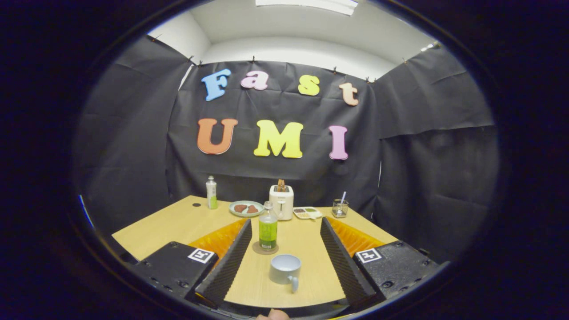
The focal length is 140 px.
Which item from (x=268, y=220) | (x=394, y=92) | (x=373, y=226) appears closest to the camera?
(x=268, y=220)

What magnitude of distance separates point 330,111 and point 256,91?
624 mm

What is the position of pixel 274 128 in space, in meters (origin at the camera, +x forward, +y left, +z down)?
(1.014, 0.099, -0.286)

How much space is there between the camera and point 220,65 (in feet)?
3.03

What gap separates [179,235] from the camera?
1.152 feet

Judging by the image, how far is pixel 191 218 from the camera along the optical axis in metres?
0.53

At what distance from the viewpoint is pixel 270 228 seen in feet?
1.33

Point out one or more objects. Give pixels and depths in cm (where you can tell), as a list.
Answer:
- round brown coaster (264,252): 39.5 cm
- wooden table (178,222): 44.6 cm
- clear bottle (267,226)
- green plate (246,208): 78.9 cm
- small white tray (307,213): 77.7 cm
- white toaster (282,201): 68.5 cm

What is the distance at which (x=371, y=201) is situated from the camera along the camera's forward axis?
1086mm

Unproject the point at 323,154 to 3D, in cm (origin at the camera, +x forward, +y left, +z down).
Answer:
(104.3, -26.2, -7.3)

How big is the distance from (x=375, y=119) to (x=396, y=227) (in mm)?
1096

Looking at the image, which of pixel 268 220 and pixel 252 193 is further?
pixel 252 193

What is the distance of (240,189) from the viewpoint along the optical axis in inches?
37.78

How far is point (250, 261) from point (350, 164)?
40.33 inches

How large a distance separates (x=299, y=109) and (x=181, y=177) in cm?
110.2

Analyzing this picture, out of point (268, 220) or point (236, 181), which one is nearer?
point (268, 220)

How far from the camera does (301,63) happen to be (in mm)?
1042

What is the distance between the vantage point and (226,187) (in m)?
0.94
